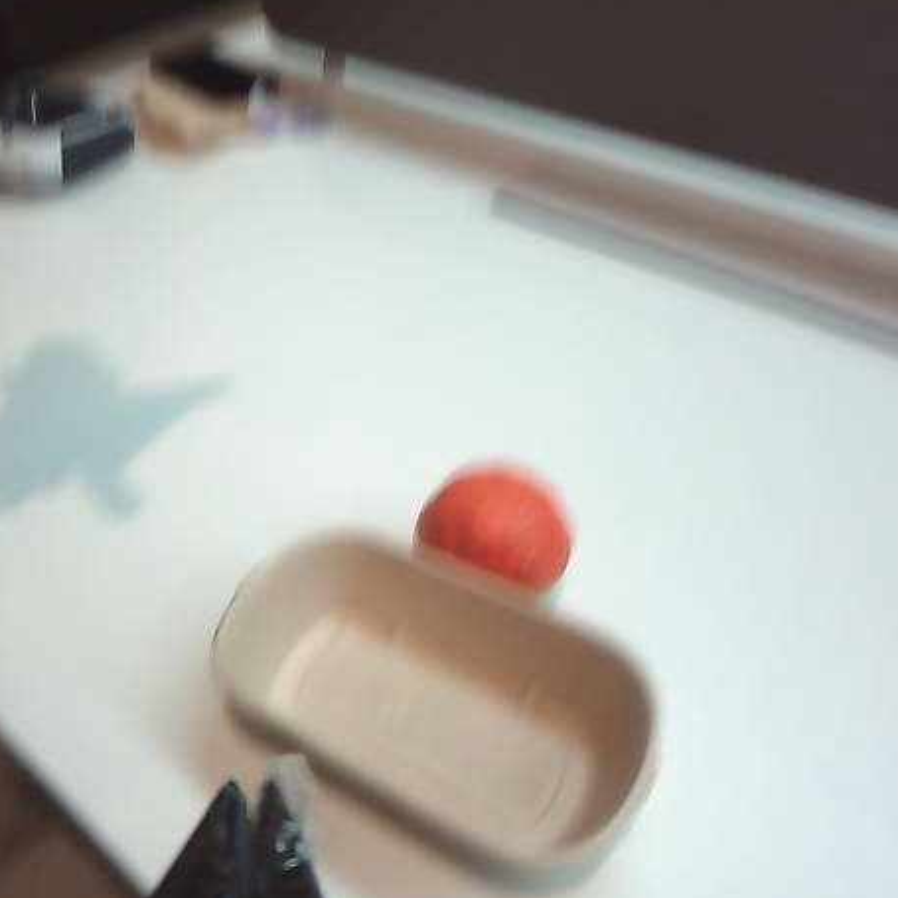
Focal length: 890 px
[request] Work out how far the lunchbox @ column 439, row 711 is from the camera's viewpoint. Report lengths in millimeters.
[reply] 418
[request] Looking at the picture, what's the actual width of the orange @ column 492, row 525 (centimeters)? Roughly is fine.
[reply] 7
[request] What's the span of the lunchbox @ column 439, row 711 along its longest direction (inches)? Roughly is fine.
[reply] 8
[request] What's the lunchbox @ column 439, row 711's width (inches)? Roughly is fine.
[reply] 5
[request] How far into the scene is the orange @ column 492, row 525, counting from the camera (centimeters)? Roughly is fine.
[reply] 42
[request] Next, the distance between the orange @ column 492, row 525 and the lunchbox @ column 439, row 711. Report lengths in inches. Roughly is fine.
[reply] 4
